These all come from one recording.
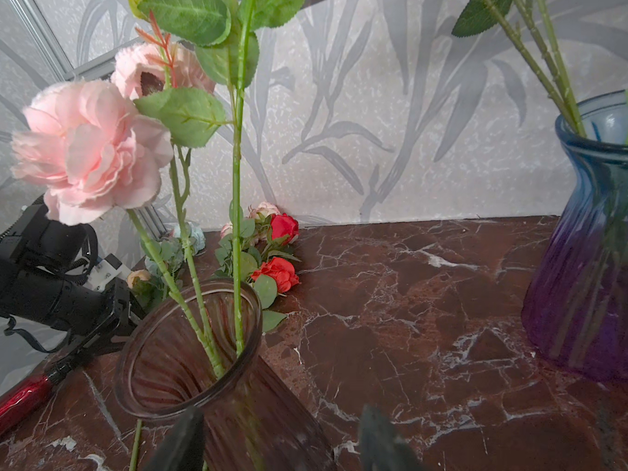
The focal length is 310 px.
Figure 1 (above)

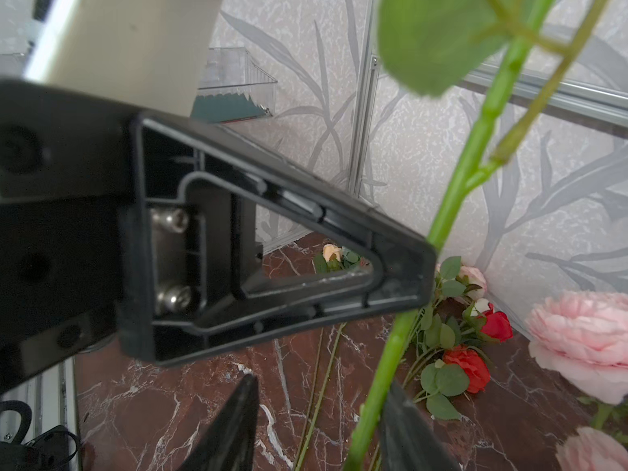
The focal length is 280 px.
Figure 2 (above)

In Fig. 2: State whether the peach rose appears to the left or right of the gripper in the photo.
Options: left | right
right
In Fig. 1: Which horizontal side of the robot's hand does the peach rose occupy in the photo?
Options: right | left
left
